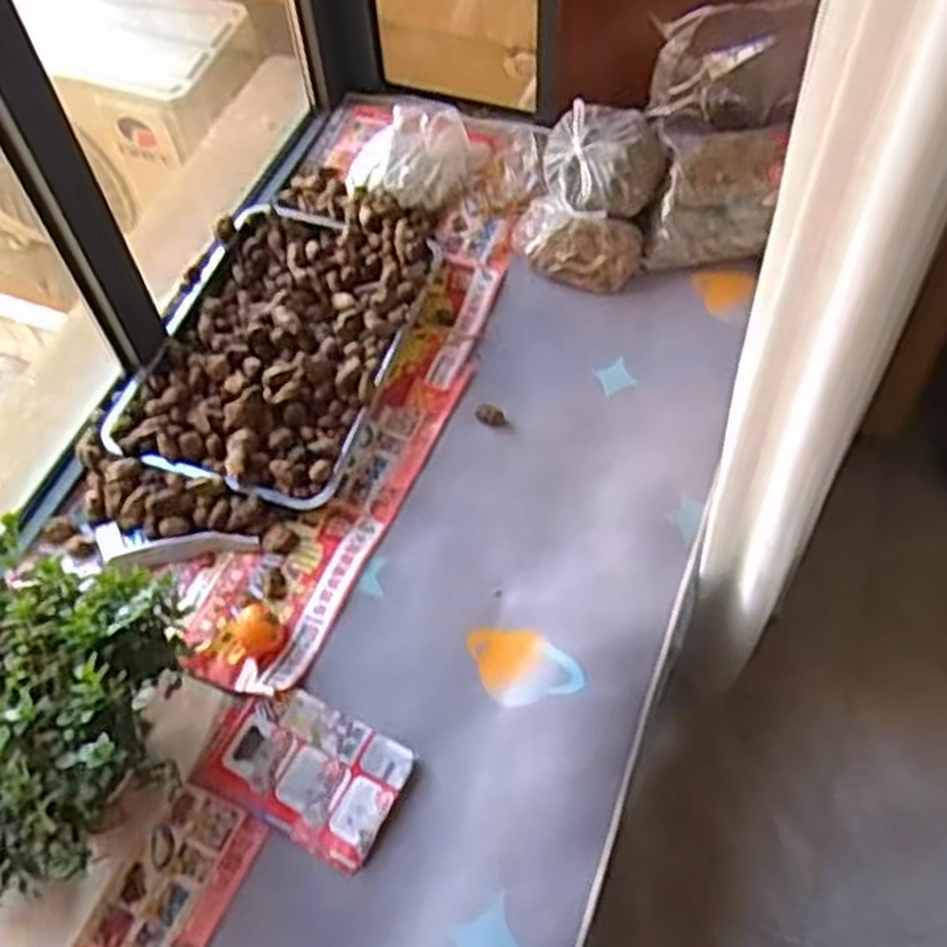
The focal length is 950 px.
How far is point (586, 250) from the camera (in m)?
1.416
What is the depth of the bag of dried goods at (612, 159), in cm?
145.2
